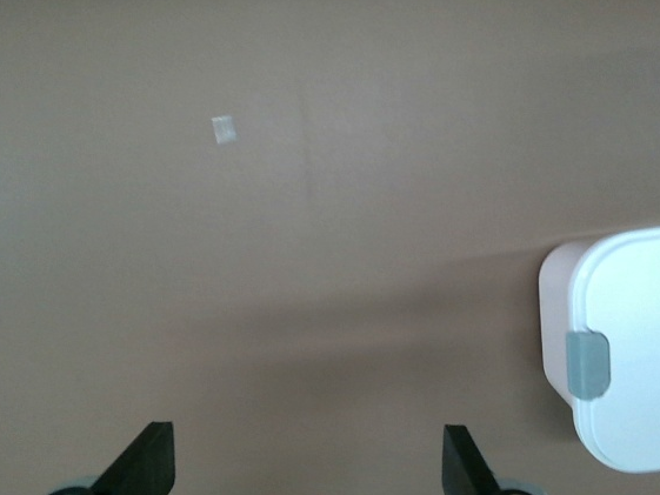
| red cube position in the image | not found |
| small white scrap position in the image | 224,129 |
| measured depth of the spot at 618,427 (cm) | 44 |
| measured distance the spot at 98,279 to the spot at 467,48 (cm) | 54 |
